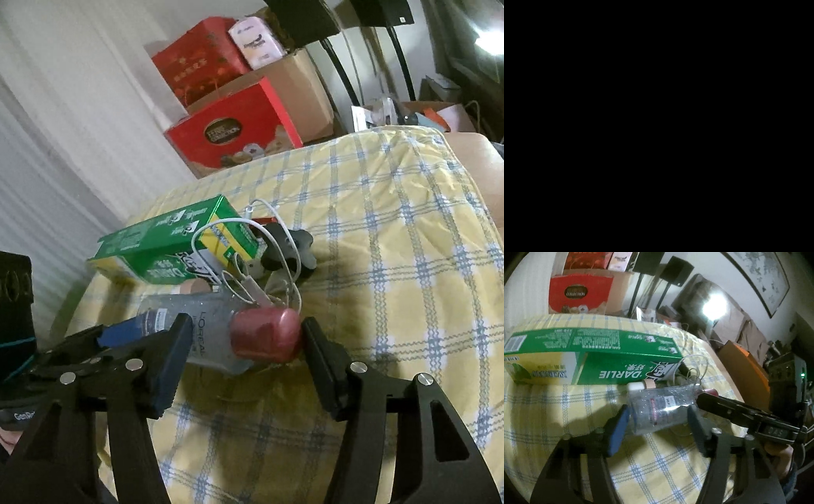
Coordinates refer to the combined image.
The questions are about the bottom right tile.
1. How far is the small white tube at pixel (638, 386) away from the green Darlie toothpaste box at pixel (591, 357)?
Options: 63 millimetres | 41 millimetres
63 millimetres
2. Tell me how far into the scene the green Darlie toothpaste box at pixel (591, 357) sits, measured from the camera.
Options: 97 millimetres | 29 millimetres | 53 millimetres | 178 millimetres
97 millimetres
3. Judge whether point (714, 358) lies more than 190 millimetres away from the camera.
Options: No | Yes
Yes
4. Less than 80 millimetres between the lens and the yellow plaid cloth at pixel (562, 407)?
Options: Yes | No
No
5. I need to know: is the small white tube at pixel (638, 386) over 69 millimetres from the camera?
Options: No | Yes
Yes
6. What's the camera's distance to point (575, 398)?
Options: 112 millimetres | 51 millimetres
112 millimetres
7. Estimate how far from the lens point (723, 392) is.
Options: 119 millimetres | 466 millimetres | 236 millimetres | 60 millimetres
236 millimetres
